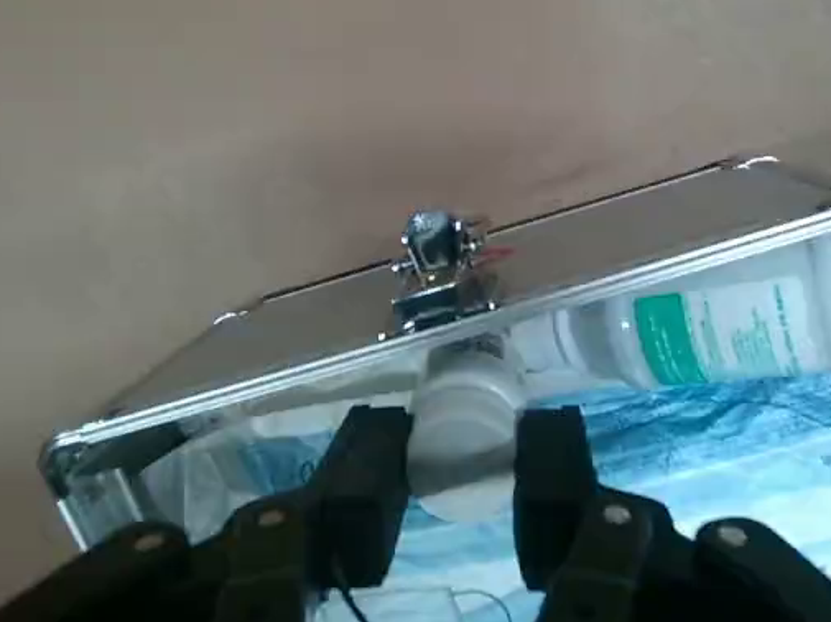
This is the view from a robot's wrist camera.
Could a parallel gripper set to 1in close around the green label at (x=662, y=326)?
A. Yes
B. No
A

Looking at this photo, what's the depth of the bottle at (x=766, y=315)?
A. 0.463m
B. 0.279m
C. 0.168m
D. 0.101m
C

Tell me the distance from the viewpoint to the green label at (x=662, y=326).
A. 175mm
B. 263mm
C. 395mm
A

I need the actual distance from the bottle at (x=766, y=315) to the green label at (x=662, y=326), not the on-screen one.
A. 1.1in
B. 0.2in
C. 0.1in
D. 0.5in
A

